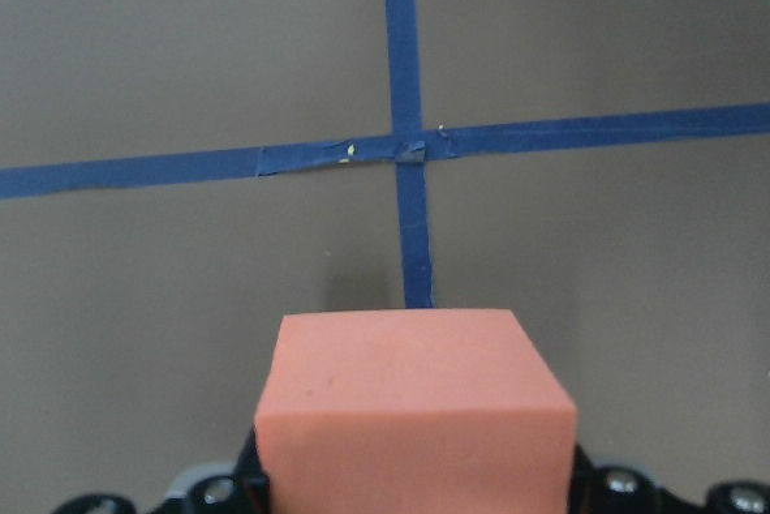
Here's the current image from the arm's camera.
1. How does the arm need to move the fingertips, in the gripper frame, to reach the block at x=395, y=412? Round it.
left by 0 cm / up by 2 cm / back by 4 cm
